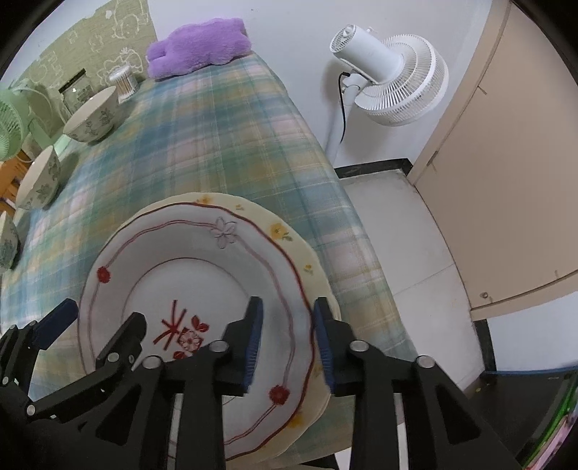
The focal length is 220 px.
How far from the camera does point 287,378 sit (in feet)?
0.357

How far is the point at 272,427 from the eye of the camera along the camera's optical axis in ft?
0.310

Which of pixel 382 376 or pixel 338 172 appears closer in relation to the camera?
pixel 382 376

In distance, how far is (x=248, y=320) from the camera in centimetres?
9.6

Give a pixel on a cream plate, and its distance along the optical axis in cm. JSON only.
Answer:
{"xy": [289, 235], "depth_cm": 13.7}

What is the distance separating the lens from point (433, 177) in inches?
36.26

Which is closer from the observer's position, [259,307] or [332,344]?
[332,344]

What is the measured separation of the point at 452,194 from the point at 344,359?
1.120 m

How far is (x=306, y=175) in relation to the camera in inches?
8.50

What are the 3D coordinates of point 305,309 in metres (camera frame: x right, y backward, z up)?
(0.009, -0.115, -0.033)

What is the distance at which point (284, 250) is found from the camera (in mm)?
130

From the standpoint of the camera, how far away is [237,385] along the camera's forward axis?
0.064 meters

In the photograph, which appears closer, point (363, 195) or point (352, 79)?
point (352, 79)

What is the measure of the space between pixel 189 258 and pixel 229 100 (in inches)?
10.38

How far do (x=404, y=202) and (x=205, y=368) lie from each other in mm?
1225

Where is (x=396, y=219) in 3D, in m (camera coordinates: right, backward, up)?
(0.552, -1.025, 0.140)

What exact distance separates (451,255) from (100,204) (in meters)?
1.341

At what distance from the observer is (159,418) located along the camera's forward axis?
4.7 cm
